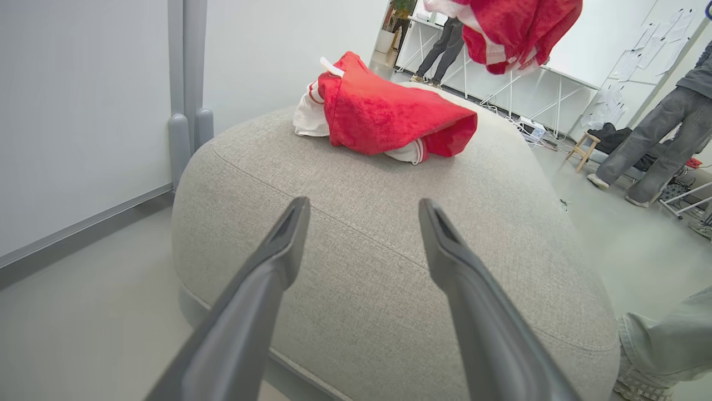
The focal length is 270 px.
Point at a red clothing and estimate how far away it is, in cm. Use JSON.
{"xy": [384, 115], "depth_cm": 30.2}
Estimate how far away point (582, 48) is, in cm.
304.5
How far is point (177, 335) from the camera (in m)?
0.419
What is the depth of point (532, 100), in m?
3.473
